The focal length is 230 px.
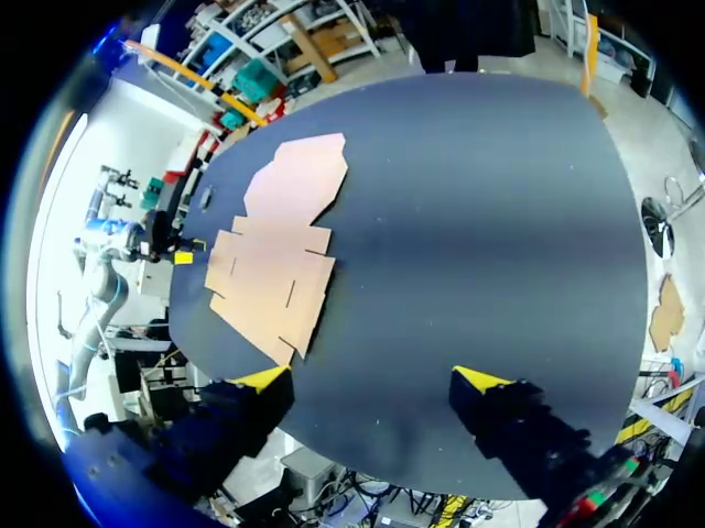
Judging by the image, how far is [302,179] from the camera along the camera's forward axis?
14.66 inches

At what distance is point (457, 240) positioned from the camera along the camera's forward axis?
0.821 feet

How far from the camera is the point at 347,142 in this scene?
0.349m

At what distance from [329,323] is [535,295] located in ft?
0.845

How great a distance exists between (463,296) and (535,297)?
86 millimetres

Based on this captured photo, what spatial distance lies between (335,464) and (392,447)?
1032 millimetres

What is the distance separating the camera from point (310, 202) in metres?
0.352

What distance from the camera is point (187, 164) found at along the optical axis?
912mm

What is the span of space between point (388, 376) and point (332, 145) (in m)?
0.385

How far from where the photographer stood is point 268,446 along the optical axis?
1.309 m

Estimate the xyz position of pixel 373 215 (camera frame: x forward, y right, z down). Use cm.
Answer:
(30.2, 0.7, -9.1)

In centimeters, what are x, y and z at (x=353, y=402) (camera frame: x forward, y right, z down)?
(27.2, -2.0, 15.6)

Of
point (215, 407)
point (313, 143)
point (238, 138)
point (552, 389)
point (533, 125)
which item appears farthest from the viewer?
point (238, 138)

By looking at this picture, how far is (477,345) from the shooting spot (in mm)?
223

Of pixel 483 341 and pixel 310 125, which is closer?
pixel 483 341

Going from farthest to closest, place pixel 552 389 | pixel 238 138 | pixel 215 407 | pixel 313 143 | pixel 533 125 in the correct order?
pixel 238 138, pixel 313 143, pixel 533 125, pixel 552 389, pixel 215 407

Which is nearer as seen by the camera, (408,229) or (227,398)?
(227,398)

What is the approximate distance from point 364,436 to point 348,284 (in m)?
0.207

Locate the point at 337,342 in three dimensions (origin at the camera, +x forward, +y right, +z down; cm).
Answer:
(29.4, -4.1, 7.9)

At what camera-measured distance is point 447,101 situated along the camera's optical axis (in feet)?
0.923

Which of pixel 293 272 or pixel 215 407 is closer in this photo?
pixel 215 407

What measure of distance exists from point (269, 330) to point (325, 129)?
39.5 cm

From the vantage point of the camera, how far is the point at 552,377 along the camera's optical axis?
0.584 feet
